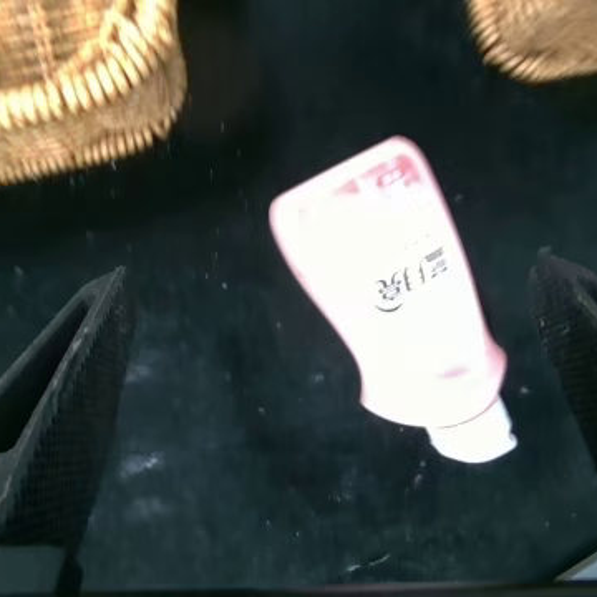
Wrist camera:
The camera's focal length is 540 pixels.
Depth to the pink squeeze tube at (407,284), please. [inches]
6.8 in
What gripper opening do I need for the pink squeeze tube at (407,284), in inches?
1.9 in
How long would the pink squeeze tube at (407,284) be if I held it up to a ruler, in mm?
95 mm
